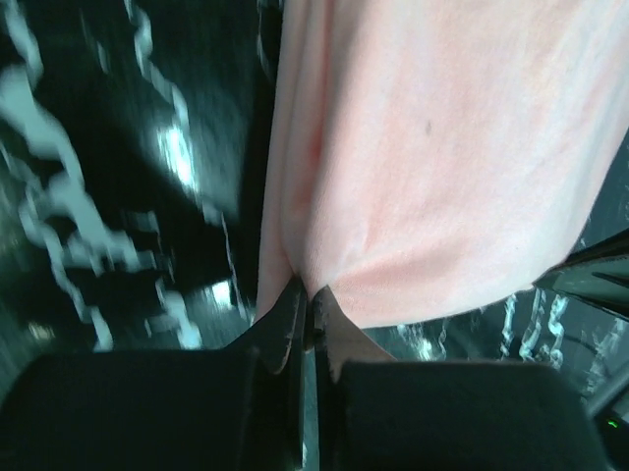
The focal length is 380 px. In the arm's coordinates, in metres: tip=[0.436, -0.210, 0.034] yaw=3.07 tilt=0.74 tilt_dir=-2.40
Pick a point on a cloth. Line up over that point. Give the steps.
Cloth: at (443, 157)
Where the gripper would land: (286, 269)
Gap right in the image ≈ 0.060 m
Gap up in the image ≈ 0.048 m
Image right, in the arm's axes = (cos(yaw), sin(yaw)) = (cos(3.07), sin(3.07)) = (-0.997, 0.072)
Image up, in the arm's axes = (-sin(yaw), cos(yaw)) = (-0.072, -0.997)
Move = gap right × image right + gap up × image up = 0.060 × (-0.997, 0.072) + 0.048 × (-0.072, -0.997) = (-0.063, -0.044) m
New position = tip + move = (0.436, -0.210) + (-0.063, -0.044) = (0.373, -0.254) m
Distance to move = √((-0.063)² + (-0.044)²) = 0.077 m
Lined up before the move (within 0.02 m)? 0.077 ≥ 0.02, so no
